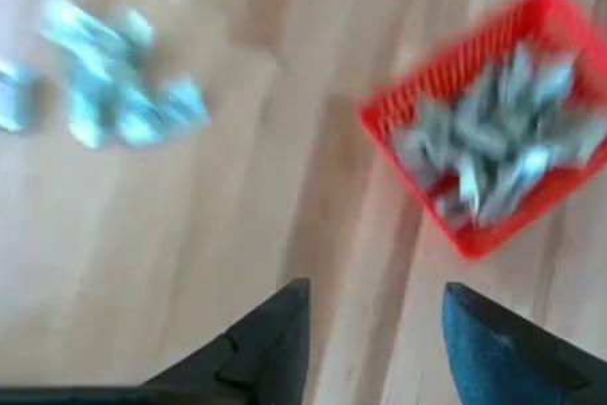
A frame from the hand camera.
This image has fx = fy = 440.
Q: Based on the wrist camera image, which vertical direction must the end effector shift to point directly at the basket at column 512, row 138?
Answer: up
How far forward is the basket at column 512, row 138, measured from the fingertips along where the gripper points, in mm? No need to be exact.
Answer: 188 mm
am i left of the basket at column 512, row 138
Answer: yes
